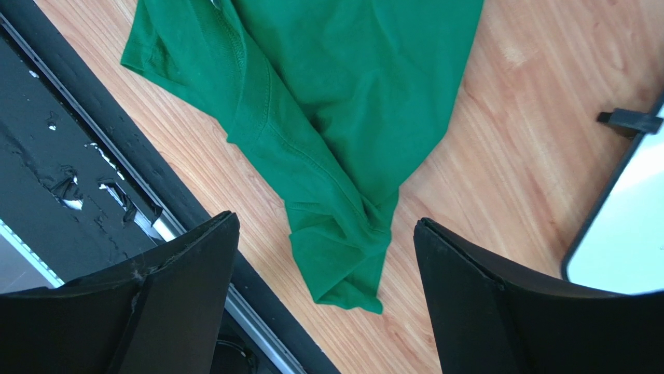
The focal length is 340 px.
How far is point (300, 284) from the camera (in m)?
0.324
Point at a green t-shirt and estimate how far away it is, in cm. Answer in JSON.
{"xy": [323, 77], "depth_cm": 24.9}
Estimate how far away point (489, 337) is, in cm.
8.0
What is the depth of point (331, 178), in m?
0.241
